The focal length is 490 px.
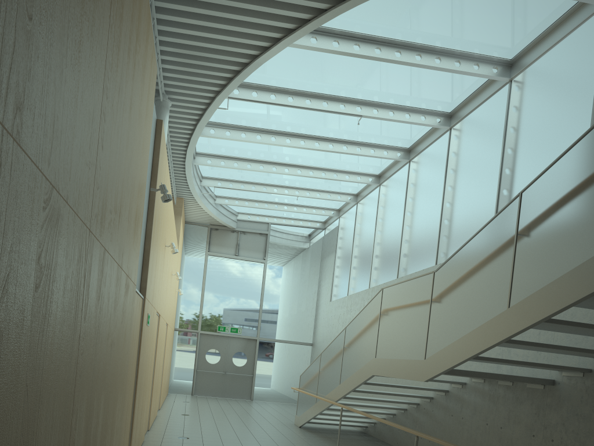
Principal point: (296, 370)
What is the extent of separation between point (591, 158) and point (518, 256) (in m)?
0.89

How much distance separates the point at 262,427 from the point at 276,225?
8784 mm

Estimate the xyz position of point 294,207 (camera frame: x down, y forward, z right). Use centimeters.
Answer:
(-502, 1518, -8)

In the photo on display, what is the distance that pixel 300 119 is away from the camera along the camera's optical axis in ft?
30.3

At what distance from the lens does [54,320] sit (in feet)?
6.72

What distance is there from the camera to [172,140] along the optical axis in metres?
9.34

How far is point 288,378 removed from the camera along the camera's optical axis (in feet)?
56.1

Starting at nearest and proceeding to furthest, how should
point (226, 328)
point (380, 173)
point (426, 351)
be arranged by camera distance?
1. point (426, 351)
2. point (380, 173)
3. point (226, 328)

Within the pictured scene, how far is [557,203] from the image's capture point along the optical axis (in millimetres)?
3729

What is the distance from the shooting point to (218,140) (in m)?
10.4

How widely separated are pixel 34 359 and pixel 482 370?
253 inches

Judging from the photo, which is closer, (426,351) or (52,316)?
(52,316)

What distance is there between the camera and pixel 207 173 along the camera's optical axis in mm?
12583

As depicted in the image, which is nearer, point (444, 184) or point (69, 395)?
point (69, 395)

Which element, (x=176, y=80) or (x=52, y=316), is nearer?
(x=52, y=316)

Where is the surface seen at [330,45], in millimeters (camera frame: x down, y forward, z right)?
(-4350, 6601, 447)

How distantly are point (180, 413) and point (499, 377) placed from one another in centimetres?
777

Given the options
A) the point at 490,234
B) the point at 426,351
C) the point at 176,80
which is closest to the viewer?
the point at 490,234

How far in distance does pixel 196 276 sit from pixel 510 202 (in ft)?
43.3

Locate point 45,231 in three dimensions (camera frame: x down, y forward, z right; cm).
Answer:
(-51, 182, -93)

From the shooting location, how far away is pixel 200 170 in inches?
487

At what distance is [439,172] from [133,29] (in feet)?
23.3

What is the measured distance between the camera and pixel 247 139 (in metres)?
9.78
